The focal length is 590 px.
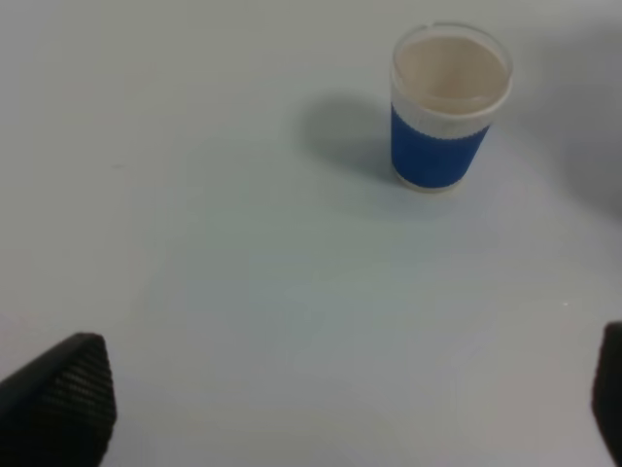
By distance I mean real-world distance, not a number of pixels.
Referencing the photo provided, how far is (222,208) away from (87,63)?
188mm

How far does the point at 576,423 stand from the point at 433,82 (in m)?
0.211

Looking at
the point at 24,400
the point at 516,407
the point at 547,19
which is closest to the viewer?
the point at 24,400

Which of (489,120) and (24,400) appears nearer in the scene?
(24,400)

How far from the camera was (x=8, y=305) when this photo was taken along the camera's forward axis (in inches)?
14.59

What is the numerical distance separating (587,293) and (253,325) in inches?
8.24

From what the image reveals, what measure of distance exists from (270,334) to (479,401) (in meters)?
0.127

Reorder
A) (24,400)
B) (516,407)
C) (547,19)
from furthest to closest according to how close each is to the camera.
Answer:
(547,19), (516,407), (24,400)

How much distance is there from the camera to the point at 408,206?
40.8cm

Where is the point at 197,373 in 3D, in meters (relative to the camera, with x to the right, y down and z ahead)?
(-0.069, 0.079, 0.346)

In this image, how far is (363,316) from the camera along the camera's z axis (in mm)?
363

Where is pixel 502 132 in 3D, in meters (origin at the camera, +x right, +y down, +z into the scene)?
(0.139, -0.078, 0.442)

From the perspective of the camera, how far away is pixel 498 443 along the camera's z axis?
0.323 meters

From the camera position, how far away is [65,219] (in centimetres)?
40.3

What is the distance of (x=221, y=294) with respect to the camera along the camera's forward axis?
373 millimetres

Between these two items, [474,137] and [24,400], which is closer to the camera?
[24,400]

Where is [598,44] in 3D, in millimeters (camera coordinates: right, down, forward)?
(234, -160, 494)

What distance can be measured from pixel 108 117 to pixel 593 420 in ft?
1.270

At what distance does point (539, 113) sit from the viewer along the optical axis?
452mm

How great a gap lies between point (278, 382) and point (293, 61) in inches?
10.58

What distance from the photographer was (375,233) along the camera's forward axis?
1.299 ft

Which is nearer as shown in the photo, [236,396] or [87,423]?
[87,423]

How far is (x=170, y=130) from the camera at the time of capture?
44.5 centimetres
